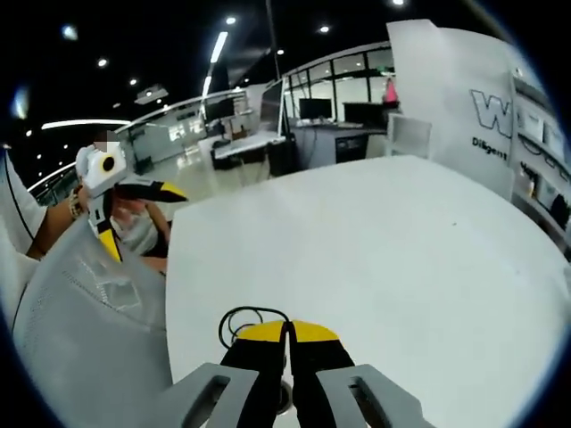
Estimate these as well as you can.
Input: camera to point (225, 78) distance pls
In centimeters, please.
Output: 346.6
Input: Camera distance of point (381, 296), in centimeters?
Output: 21.5
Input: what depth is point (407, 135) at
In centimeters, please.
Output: 127.7
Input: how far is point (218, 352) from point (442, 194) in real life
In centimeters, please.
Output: 67.5
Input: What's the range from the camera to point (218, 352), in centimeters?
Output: 17.2
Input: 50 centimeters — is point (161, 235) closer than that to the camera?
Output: No.
